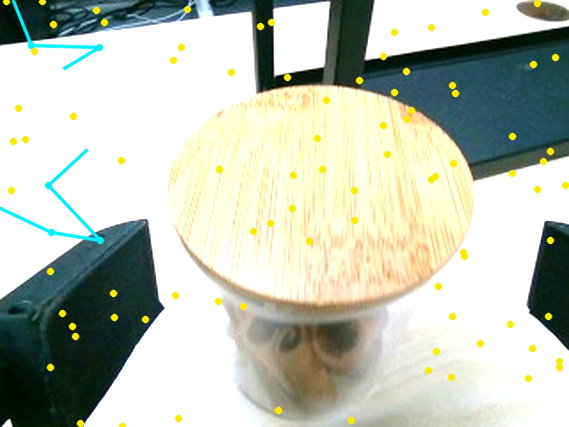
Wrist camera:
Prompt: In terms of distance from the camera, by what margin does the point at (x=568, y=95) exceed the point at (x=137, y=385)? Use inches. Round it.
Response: The extra depth of the point at (x=568, y=95) over the point at (x=137, y=385) is 3 inches.

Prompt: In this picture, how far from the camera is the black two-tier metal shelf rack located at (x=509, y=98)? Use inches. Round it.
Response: From the lens, the black two-tier metal shelf rack located at (x=509, y=98) is about 9 inches away.

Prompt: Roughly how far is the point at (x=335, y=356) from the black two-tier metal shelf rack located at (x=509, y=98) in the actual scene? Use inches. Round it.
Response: The 3D distance between the point at (x=335, y=356) and the black two-tier metal shelf rack located at (x=509, y=98) comes to 8 inches.

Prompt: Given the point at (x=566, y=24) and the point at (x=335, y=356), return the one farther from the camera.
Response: Looking at the point at (x=566, y=24) and the point at (x=335, y=356), the one further back is the point at (x=566, y=24).

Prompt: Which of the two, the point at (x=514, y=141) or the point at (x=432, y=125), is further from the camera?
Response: Comparing the point at (x=432, y=125) and the point at (x=514, y=141), the more distant object is the point at (x=514, y=141).

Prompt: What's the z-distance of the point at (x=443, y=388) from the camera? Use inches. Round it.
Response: The point at (x=443, y=388) lies at roughly 5 inches from the camera.

